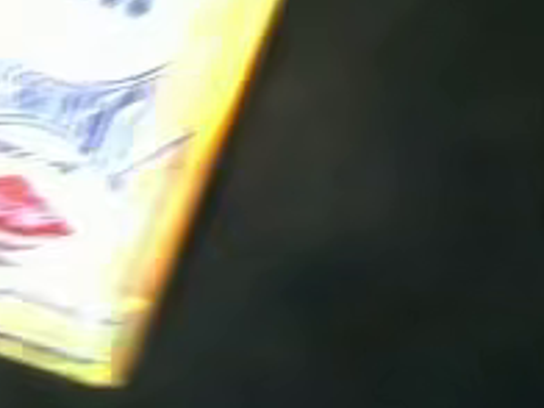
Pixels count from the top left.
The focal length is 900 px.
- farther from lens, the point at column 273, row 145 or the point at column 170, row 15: point at column 273, row 145
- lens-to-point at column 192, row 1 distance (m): 0.14
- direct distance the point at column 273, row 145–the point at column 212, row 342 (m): 0.04
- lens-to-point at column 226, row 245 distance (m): 0.18
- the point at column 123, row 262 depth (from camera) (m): 0.16
